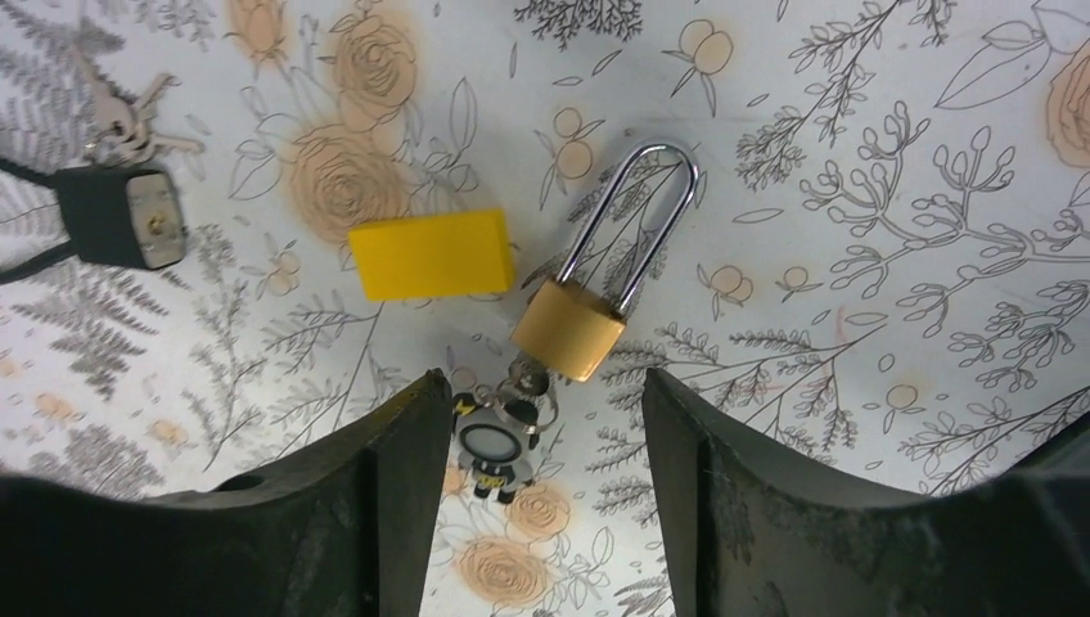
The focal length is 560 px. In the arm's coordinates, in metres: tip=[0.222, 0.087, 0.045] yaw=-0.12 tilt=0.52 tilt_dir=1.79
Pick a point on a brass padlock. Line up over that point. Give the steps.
Brass padlock: at (570, 328)
Where the gripper would land: (563, 342)
Error right in the picture ≈ 0.002 m
Error up in the picture ≈ 0.004 m
Picture right, in the arm's axes = (cos(yaw), sin(yaw)) = (cos(-0.12), sin(-0.12)) = (0.993, -0.120)
Picture up, in the arm's axes = (-sin(yaw), cos(yaw)) = (0.120, 0.993)
Move = error right × picture right + error up × picture up = 0.002 × (0.993, -0.120) + 0.004 × (0.120, 0.993) = (0.002, 0.004) m
Goal = tip + move = (0.222, 0.087) + (0.002, 0.004) = (0.224, 0.091) m
Length of the move = √(0.002² + 0.004²) = 0.004 m
Lined up before the move (within 0.02 m)? 0.004 < 0.02, so yes
